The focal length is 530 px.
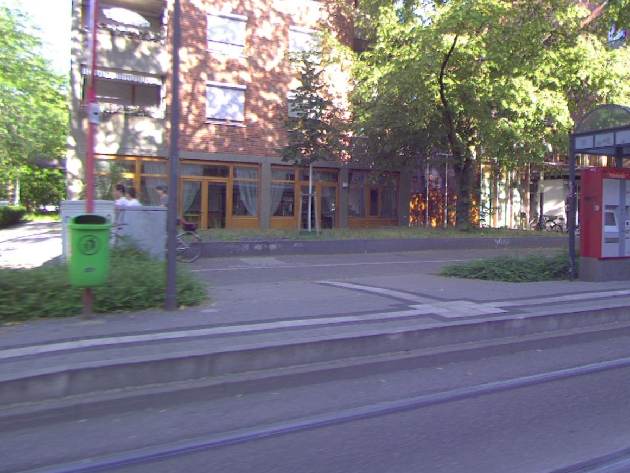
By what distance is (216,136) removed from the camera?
23.9 m

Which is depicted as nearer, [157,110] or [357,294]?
[357,294]

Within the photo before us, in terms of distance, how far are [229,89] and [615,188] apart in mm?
18576

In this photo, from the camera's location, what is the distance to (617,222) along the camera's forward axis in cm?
904

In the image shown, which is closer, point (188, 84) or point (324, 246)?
point (324, 246)

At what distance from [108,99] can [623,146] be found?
2093 centimetres

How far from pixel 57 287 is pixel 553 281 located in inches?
272

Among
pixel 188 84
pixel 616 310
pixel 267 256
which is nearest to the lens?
pixel 616 310

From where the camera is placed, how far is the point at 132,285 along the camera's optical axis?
676 cm

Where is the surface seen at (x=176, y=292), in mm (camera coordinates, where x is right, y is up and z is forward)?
(-1711, -668, 7025)

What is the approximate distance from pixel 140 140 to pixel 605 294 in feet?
65.3

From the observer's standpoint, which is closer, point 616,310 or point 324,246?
point 616,310

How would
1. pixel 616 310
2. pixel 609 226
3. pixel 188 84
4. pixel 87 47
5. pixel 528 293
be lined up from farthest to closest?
pixel 188 84 > pixel 609 226 > pixel 528 293 > pixel 616 310 > pixel 87 47

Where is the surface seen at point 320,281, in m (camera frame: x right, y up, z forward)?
(0.12, -0.71, 9.17)

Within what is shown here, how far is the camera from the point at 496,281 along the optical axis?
8.29 meters

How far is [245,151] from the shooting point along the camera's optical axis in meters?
24.5

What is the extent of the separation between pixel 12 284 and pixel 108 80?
768 inches

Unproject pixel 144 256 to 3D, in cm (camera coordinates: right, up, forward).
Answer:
(-256, -27, 852)

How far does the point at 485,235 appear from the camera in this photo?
1837 centimetres

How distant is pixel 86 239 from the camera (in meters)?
5.79

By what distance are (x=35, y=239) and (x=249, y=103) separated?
1080 cm

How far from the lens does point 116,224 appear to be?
30.2ft

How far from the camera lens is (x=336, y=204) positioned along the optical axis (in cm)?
2656
